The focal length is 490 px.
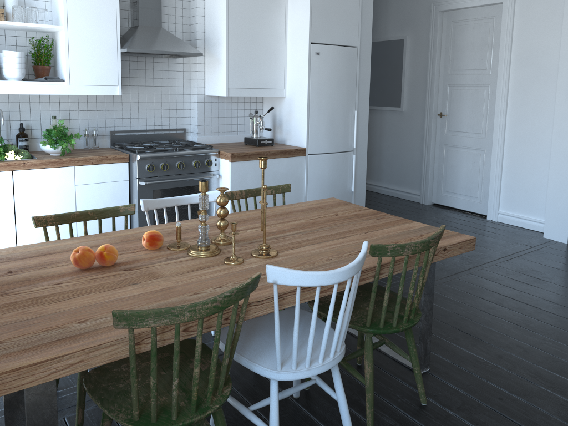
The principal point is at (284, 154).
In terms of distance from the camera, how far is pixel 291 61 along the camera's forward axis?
4.50 metres

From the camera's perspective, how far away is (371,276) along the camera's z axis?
191cm

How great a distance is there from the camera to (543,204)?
16.3ft

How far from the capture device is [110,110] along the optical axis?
4.17 metres

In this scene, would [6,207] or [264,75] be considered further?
[264,75]

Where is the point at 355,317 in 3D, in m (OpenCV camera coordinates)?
(0.31, 0.69, 2.08)

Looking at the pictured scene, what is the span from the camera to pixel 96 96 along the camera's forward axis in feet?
13.4

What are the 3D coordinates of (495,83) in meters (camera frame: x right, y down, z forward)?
(2.32, -0.78, 5.35)

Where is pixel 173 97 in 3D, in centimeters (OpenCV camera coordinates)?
(-101, -53, 450)

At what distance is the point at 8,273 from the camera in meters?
1.78

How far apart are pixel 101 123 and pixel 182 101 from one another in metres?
0.77

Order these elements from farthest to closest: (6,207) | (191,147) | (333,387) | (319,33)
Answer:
(319,33), (191,147), (6,207), (333,387)

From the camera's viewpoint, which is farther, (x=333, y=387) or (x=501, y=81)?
(x=501, y=81)

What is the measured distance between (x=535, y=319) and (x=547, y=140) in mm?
2431

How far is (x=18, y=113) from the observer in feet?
12.4

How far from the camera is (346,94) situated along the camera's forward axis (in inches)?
181

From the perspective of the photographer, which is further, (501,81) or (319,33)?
(501,81)

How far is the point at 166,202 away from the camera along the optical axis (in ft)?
8.50

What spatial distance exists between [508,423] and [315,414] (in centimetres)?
83

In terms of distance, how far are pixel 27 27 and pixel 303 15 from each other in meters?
2.20

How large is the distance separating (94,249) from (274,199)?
3.85 feet

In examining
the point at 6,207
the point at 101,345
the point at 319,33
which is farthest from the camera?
the point at 319,33

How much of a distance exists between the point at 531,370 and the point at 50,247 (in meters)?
2.40
